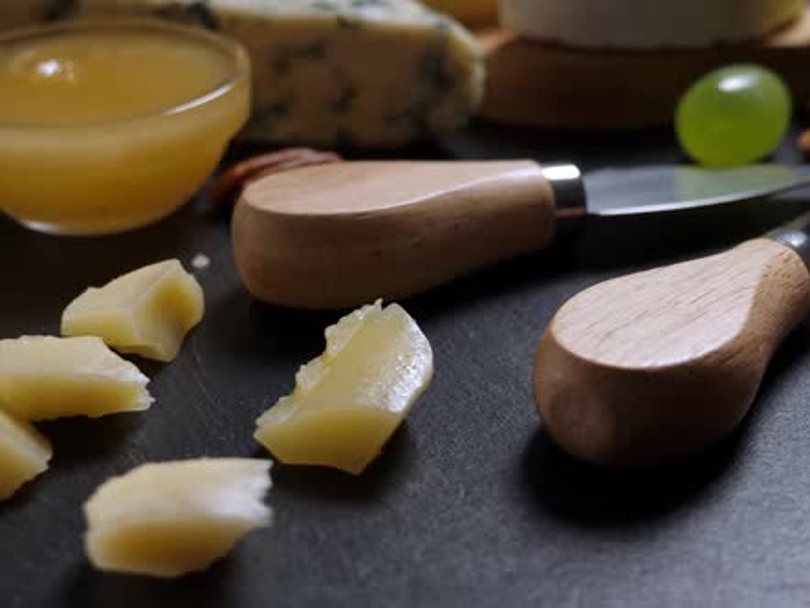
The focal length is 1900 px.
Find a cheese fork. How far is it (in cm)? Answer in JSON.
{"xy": [702, 332], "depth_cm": 29.5}
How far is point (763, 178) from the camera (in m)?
0.376
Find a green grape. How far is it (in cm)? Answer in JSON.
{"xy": [733, 116], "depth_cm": 39.2}
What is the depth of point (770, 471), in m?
0.302
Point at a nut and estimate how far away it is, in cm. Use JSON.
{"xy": [262, 169], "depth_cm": 38.1}
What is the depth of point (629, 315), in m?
0.299
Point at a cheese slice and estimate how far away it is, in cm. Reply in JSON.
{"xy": [176, 515], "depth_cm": 27.6}
